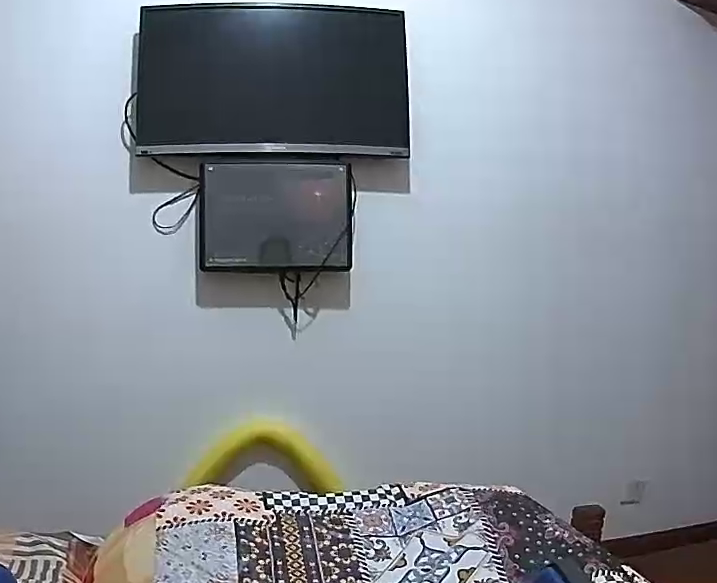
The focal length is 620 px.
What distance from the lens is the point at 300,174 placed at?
5.192 feet

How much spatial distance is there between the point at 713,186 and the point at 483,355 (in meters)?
1.115

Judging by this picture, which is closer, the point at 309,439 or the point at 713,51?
the point at 309,439

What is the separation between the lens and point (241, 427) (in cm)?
164.2

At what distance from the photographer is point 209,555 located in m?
0.797

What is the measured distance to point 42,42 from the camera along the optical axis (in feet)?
4.964

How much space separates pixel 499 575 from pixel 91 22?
66.75 inches

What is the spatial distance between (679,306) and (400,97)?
1167 mm

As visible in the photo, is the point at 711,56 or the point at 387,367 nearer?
the point at 387,367

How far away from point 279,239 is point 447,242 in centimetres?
48.6

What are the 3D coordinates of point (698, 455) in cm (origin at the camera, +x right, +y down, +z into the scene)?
(128.8, 54.7, 198.6)

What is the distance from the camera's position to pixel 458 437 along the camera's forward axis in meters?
1.775

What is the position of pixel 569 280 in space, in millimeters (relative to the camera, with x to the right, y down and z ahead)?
(653, -50, 1832)

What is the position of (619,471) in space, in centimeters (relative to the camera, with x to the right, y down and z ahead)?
(90.9, 57.5, 190.8)

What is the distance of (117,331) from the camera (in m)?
1.572

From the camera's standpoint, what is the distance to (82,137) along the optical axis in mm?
1545

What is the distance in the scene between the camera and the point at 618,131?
1.858 meters

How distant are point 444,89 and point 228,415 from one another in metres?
1.123

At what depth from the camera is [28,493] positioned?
4.978ft

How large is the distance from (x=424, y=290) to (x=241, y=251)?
1.722ft

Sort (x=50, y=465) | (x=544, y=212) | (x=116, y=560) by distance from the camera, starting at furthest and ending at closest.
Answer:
(x=544, y=212) > (x=50, y=465) > (x=116, y=560)

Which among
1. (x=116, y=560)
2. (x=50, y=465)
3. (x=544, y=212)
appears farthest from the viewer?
(x=544, y=212)

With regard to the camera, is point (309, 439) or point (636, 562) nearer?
point (309, 439)
